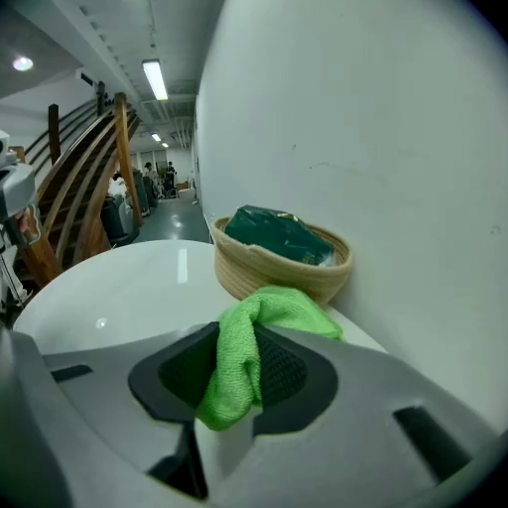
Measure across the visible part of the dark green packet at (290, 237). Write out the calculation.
Real span ≈ 15.6 cm
Edge pixels: (232, 217), (334, 252)
Span in pixels = √((334 − 232)² + (252 − 217)²) = 108 px
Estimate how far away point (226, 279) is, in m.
0.228
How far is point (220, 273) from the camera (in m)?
0.243
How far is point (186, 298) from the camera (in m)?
0.220
